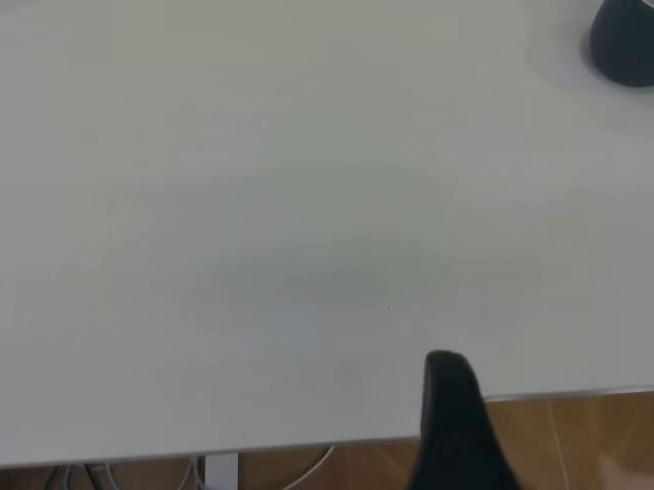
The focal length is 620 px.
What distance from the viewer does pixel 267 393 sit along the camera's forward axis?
0.458 metres

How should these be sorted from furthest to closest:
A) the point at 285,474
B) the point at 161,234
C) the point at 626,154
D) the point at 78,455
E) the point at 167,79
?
the point at 285,474, the point at 167,79, the point at 626,154, the point at 161,234, the point at 78,455

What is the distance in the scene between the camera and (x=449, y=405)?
0.100 metres

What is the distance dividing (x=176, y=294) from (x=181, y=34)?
27.4 cm

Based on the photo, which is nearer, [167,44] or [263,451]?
[263,451]

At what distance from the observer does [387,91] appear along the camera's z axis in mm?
581

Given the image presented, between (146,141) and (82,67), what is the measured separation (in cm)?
10.9

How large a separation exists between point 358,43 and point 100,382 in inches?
15.11

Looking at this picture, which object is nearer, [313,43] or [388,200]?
[388,200]

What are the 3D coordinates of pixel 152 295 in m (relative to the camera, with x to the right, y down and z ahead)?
(-0.142, 0.034, 0.492)

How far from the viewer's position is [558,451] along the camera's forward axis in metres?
1.408

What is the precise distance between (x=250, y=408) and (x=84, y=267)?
0.586 feet

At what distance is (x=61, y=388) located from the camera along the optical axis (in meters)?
0.460

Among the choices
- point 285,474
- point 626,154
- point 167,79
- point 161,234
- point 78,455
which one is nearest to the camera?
point 78,455

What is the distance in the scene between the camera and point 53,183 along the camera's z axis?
53.7cm

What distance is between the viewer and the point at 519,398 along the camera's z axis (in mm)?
461

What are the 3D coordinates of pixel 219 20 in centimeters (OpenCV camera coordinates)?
(-11.3, -22.8, 62.0)

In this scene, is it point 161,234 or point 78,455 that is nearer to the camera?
point 78,455

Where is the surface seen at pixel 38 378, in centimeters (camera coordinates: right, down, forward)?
(-21.7, 9.3, 46.4)

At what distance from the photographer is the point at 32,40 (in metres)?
0.608

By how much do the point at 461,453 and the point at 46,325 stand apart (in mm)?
461

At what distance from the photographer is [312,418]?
450 mm

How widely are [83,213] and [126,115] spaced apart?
104 mm
